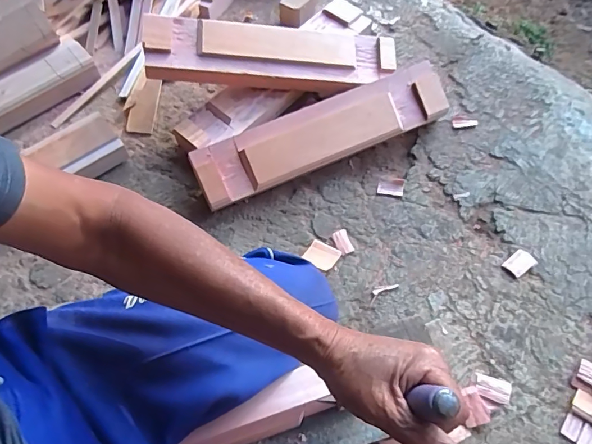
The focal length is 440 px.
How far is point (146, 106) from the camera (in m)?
0.961
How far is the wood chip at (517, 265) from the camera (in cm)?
75.6
